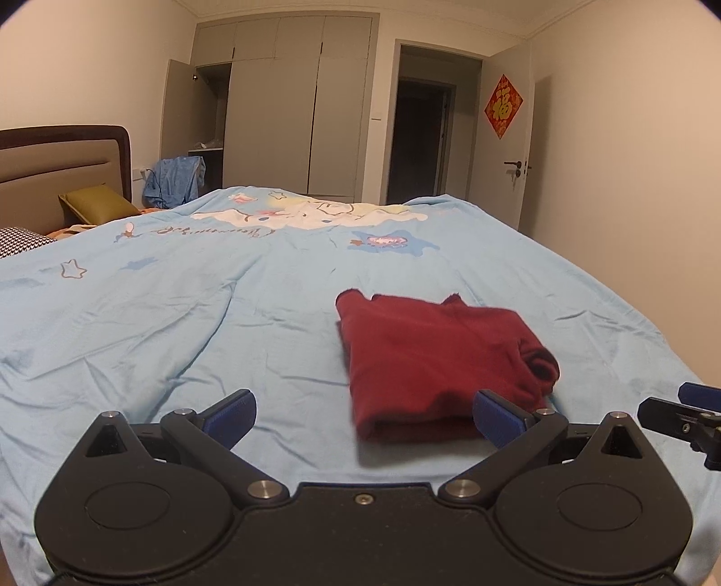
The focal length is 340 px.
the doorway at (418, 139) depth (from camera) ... 406 cm
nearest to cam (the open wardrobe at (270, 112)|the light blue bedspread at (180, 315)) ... the light blue bedspread
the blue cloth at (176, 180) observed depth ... 227 cm
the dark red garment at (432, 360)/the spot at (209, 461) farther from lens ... the dark red garment at (432, 360)
